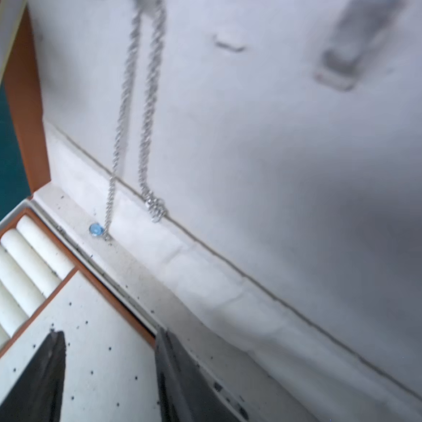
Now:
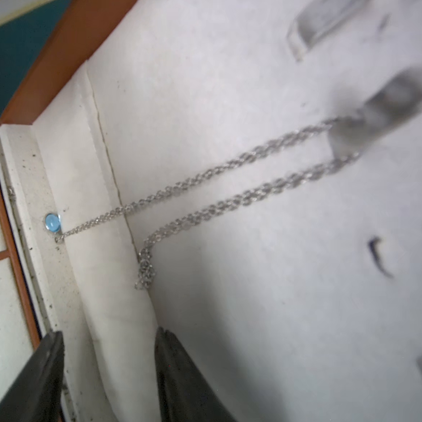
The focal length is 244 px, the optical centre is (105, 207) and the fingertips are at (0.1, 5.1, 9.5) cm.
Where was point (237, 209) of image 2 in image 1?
[155, 108]
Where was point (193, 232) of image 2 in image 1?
[153, 149]
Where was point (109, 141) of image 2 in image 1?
[82, 145]
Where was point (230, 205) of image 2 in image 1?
[149, 109]
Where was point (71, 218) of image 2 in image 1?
[100, 214]
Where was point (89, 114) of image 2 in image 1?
[62, 141]
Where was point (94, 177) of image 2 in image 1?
[89, 174]
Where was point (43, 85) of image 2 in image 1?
[37, 151]
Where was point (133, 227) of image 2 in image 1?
[128, 183]
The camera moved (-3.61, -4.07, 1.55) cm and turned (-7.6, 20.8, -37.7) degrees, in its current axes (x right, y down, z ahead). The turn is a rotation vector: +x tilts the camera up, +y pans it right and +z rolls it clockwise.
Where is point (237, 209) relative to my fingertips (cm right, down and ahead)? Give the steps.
Match in image 1: (155, 108)
Lens distortion: small
Without the rotation = (155, 108) rotated by (7.6, -20.8, 37.7) degrees = (133, 101)
Shift in y = 101 - 209 = -108 px
Pixels from centre = 101 - 207 = -106 px
Depth = (focal length · move down - pixels from centre · move ahead) / shift = (244 · (-4.07) - (-106) · 1.55) / (-108) = (-993.08 - (-164.3)) / (-108) = -828.78 / (-108) = 7.7 cm
Right of the camera = (x - centre x) · depth / focal length = (237 - 105) · 7.7 / 244 = 4.2 cm
Down from the camera = (y - centre y) · depth / focal length = (209 - 207) · 7.7 / 244 = 0.1 cm
From the fingertips = (right, down, depth) - fingertips = (4.2, 0.1, 7.7) - (0.1, 5.1, 9.5) = (4.1, -5.0, -1.8) cm
Between the fingers? no
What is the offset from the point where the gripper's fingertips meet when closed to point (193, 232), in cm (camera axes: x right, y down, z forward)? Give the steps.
Match in image 1: (153, 149)
Lens distortion: small
Without the rotation = (153, 149) rotated by (7.6, -20.8, 37.7) degrees = (106, 132)
Shift in y = 132 - 232 = -100 px
Pixels from centre = 132 - 207 = -75 px
Depth = (focal length · move down - pixels from centre · move ahead) / shift = (244 · (-4.07) - (-75) · 1.55) / (-100) = (-993.08 - (-116.25)) / (-100) = -876.83 / (-100) = 8.8 cm
Right of the camera = (x - centre x) · depth / focal length = (193 - 105) · 8.8 / 244 = 3.2 cm
Down from the camera = (y - centre y) · depth / focal length = (232 - 207) · 8.8 / 244 = 0.9 cm
From the fingertips = (right, down, depth) - fingertips = (3.2, 0.9, 8.8) - (0.1, 5.1, 9.5) = (3.1, -4.2, -0.7) cm
Between the fingers? no
